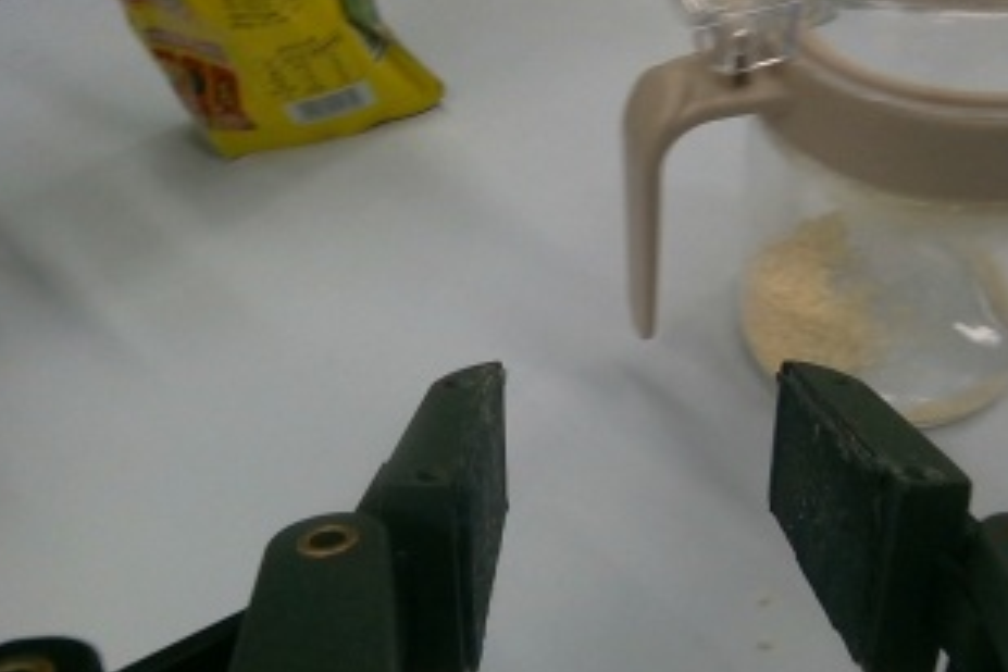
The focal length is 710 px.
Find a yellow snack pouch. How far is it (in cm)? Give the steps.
Position in the image: (285, 66)
Opposite edges: (164, 75), (432, 75)
Apparent span = 432 - 164 = 268 px
Physical span: about 10.6 cm
Distance from the camera = focal length * physical span / apparent span = 710 * 10.6 / 268 = 28.1 cm
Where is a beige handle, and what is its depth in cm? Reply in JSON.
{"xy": [686, 96], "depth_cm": 13.1}
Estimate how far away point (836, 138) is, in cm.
12.6
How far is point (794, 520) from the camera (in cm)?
9.9
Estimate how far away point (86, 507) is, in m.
0.207
